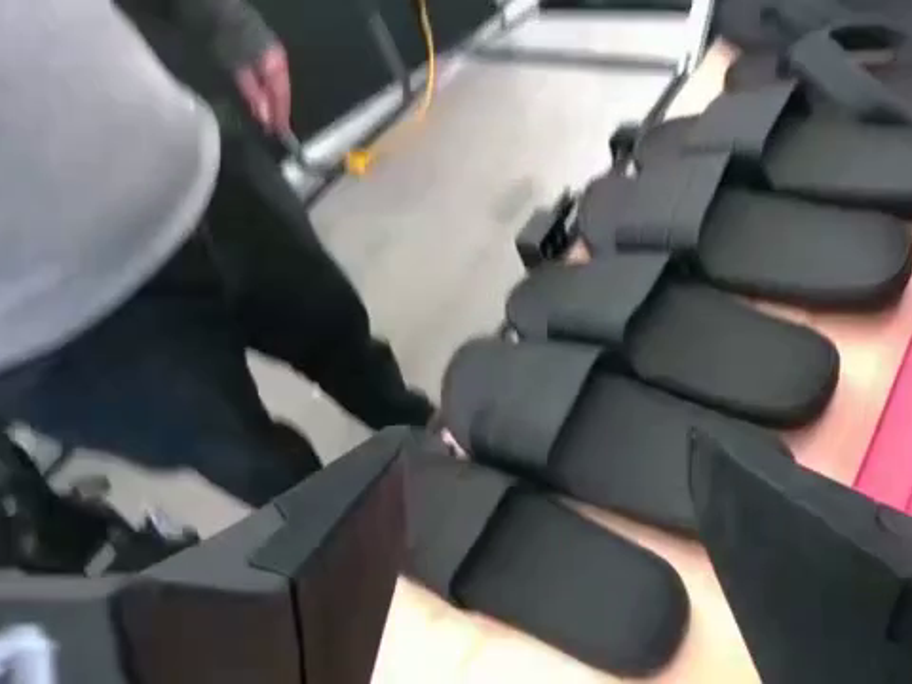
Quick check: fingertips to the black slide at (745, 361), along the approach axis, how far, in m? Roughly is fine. 0.33
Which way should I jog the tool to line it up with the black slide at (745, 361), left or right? right
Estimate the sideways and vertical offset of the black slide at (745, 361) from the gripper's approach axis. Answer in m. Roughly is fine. 0.18 to the right, 0.11 down
